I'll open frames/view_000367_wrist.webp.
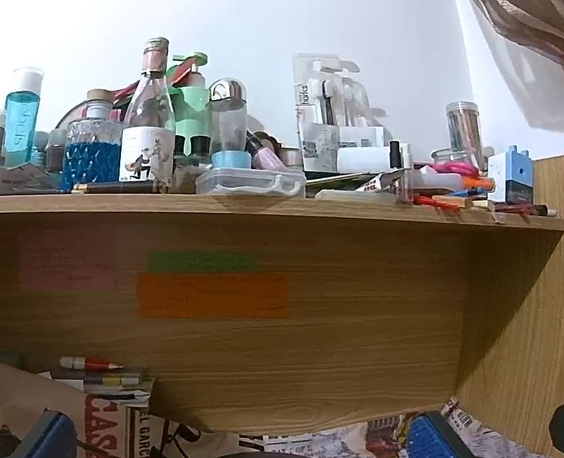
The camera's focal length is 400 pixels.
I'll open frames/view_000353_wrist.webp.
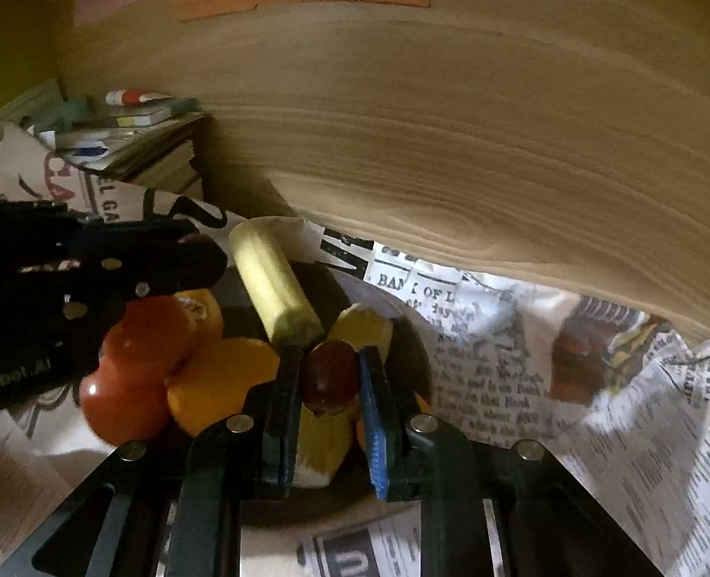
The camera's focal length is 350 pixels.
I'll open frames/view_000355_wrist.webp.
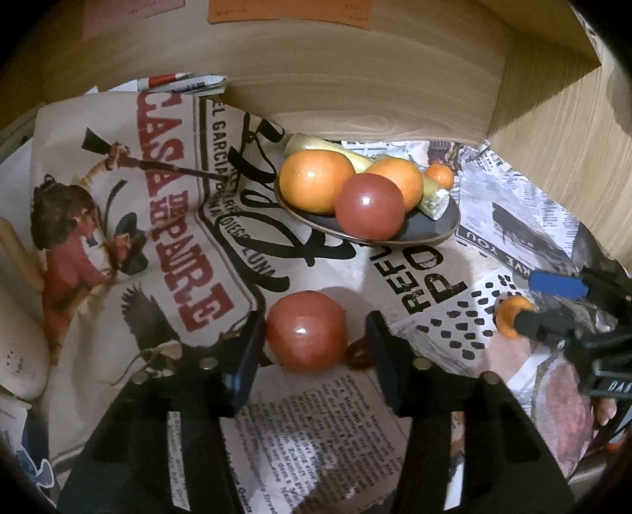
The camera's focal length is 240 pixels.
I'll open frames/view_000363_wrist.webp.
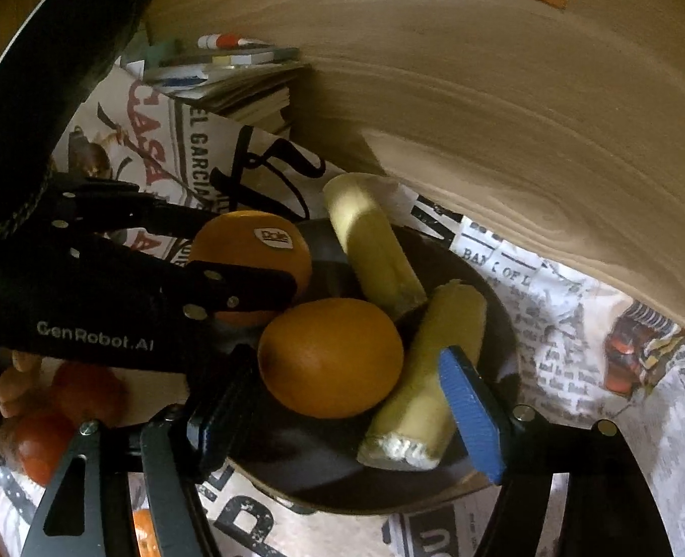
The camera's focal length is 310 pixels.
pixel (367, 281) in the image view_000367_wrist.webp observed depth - 0.588 m.
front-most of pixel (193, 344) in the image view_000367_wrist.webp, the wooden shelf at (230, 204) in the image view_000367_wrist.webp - The wooden shelf at (230, 204) in the image view_000367_wrist.webp.
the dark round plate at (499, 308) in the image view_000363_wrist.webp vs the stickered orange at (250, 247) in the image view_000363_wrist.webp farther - The dark round plate.
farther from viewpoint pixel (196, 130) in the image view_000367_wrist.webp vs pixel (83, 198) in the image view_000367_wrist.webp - Pixel (196, 130) in the image view_000367_wrist.webp.
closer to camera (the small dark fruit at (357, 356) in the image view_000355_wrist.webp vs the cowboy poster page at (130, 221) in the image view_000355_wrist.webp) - The small dark fruit.
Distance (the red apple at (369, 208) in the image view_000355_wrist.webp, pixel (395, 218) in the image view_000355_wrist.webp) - 0.021 m.
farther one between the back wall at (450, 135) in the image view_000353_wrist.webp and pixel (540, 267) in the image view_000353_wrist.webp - Pixel (540, 267) in the image view_000353_wrist.webp.
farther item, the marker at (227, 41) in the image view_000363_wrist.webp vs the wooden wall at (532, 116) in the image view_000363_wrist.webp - The marker.
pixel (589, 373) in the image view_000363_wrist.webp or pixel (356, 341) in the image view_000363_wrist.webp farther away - Pixel (589, 373) in the image view_000363_wrist.webp.
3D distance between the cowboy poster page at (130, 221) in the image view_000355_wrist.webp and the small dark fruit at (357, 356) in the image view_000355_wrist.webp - 0.209 m.
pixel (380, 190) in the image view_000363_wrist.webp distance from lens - 0.231 m.
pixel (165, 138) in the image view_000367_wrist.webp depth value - 0.352 m.
